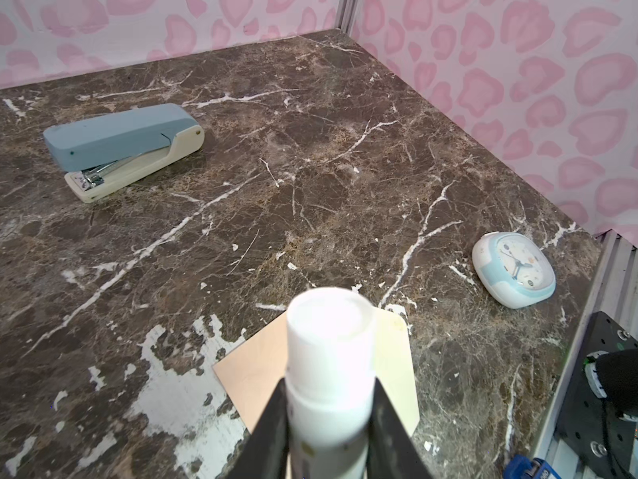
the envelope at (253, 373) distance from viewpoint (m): 0.250
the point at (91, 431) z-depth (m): 0.212
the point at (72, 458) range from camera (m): 0.203
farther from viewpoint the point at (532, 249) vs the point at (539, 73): point at (539, 73)
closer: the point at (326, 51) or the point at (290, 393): point at (290, 393)
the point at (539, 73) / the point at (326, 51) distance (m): 0.412
